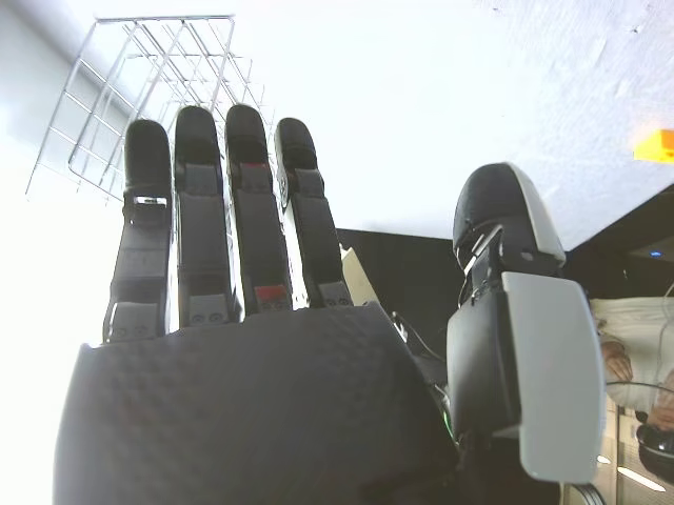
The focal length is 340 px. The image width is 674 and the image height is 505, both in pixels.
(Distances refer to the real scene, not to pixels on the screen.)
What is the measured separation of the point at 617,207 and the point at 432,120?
26.6 cm

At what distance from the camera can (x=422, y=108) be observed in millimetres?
300

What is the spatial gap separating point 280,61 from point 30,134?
0.230 m

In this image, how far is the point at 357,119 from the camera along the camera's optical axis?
328 mm

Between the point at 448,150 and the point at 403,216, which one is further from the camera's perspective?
the point at 403,216

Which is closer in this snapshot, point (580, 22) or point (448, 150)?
point (580, 22)

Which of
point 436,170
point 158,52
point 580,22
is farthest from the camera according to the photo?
point 436,170

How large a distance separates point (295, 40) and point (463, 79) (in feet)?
0.444

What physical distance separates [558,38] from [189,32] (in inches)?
10.69

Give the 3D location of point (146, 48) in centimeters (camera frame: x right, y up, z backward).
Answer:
(-16.5, 19.1, -27.6)

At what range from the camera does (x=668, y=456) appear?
28.38 inches

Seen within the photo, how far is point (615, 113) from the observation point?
0.854 ft

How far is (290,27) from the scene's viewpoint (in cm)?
24.1

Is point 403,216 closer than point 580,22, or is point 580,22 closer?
point 580,22

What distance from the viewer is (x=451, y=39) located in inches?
9.08

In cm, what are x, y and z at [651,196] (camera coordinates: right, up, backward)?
(34.6, 8.3, -35.2)

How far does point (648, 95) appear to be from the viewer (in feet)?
0.780

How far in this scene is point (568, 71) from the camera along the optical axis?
235 mm

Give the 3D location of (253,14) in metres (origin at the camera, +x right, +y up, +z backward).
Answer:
(-0.062, 0.186, -0.235)

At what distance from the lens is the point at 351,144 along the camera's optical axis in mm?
368

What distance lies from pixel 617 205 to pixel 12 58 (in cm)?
61.6

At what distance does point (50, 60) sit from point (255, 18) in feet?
0.636

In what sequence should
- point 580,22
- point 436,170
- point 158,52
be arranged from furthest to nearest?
point 436,170, point 158,52, point 580,22
